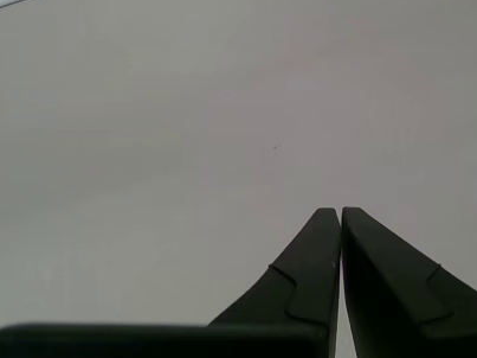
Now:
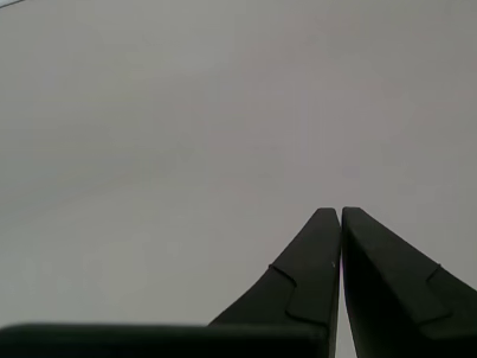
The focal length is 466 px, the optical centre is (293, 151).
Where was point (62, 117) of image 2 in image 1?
[62, 118]
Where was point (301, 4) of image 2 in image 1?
[302, 4]
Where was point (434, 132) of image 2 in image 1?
[435, 133]
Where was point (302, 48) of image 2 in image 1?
[303, 48]
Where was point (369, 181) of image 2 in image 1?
[370, 183]
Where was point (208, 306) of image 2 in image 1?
[209, 307]
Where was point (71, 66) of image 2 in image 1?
[71, 67]
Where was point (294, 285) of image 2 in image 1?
on the gripper
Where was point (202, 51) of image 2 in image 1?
[203, 52]
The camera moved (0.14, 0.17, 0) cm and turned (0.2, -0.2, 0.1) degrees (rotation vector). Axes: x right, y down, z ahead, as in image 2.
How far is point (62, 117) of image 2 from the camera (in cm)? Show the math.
Same point in image 1: (62, 118)
Lens distortion: small
Corrected for the turn = (62, 118) rotated by (-0.2, 0.2, -0.1) degrees = (64, 120)
Shift in y = 120 − 117 = 3 px, too small to triangulate
Depth ≈ 32.1 cm
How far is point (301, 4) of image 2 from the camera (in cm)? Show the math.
Same point in image 1: (302, 4)
Lens distortion: small
Corrected for the turn = (302, 4) rotated by (-0.2, 0.2, -0.1) degrees = (303, 6)
Shift in x = 303 − 301 = 2 px, too small to triangulate
Depth ≈ 33.1 cm
